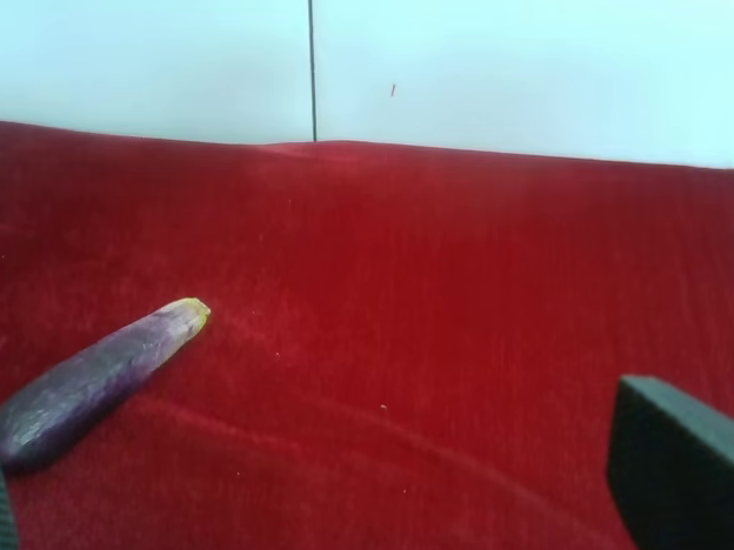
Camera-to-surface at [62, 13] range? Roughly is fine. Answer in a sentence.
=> The range from the camera to the surface at [62, 13] is 73 cm.
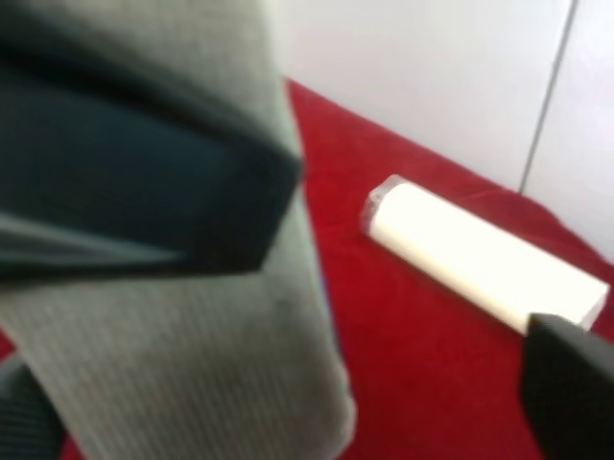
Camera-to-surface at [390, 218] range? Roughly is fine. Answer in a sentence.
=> The range from the camera to the surface at [390, 218] is 42 cm.
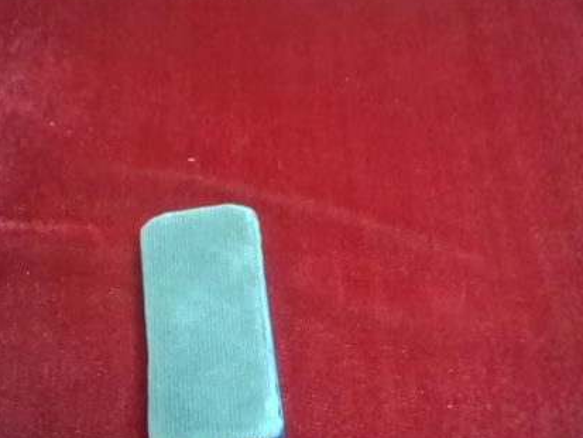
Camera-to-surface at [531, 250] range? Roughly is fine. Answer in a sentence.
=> The range from the camera to the surface at [531, 250] is 44 cm.
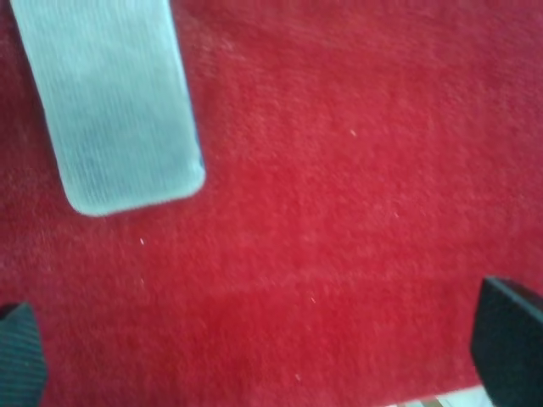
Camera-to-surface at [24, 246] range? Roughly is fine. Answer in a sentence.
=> The range from the camera to the surface at [24, 246] is 24 cm.
